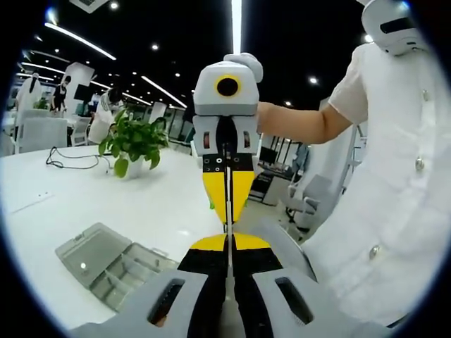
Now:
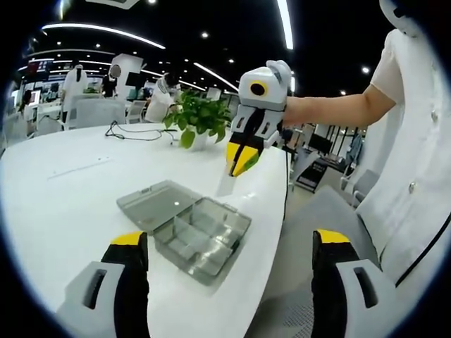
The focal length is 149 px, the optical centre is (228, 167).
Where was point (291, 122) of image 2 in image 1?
moved
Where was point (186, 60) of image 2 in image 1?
[134, 73]
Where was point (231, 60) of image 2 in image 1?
[177, 74]
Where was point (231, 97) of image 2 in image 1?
[176, 112]
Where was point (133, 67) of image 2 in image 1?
[83, 79]
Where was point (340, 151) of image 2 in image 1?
[286, 159]
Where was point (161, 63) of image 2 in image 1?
[110, 75]
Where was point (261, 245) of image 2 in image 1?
hidden
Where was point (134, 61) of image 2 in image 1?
[85, 72]
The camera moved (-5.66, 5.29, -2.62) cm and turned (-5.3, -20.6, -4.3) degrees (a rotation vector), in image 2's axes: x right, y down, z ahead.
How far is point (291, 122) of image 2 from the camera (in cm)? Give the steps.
Match in image 1: it moved, so can't triangulate
Depth ~ 27.0 cm
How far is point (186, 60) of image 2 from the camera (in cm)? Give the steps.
Match in image 1: (134, 73)
Lens distortion: too large to triangulate
Depth ~ 401.1 cm
